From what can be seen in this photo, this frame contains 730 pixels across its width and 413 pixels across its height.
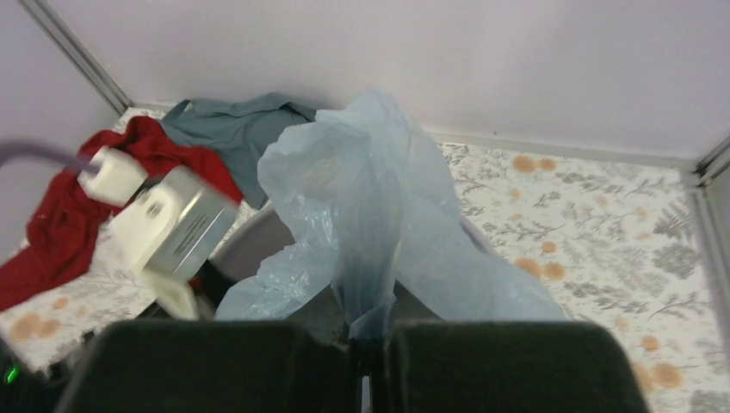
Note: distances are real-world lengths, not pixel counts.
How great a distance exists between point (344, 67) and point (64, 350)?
61.8 cm

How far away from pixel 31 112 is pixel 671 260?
3.625ft

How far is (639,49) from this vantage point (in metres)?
0.504

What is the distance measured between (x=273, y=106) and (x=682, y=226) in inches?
28.18

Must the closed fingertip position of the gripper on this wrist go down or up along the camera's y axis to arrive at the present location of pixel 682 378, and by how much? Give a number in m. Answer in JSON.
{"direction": "down", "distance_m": 0.191}

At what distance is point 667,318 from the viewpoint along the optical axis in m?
0.498

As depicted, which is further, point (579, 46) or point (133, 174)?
point (579, 46)

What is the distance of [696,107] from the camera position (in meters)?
0.559

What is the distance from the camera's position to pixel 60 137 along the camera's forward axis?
734mm

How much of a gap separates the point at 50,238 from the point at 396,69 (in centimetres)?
65.3

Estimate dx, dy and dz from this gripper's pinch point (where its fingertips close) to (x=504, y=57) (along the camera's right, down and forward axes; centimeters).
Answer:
(20.6, -25.0, 40.8)

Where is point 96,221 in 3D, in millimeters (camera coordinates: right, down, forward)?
(-481, 19, 652)

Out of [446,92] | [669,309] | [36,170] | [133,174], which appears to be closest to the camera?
[133,174]

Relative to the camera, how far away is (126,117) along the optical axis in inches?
32.04

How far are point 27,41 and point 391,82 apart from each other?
0.651m

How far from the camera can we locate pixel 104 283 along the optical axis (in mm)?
599

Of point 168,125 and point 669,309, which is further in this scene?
point 168,125

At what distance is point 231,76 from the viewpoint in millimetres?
711

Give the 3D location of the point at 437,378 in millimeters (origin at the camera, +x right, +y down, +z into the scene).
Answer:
(6, 14, 30)

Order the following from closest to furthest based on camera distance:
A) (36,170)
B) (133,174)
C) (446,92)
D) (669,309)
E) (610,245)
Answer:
1. (133,174)
2. (669,309)
3. (610,245)
4. (446,92)
5. (36,170)

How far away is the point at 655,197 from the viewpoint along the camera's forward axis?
1.965 ft

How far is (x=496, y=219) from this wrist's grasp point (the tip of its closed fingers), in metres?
0.498

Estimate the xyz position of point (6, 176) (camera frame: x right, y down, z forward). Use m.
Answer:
(-0.641, -0.060, 0.653)

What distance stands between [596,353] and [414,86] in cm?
65.2

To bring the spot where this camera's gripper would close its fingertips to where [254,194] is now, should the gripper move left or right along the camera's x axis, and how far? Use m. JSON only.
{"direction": "left", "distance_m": 0.201}

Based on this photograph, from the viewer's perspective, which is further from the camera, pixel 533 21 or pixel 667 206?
pixel 667 206

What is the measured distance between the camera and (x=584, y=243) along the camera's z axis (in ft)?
1.857
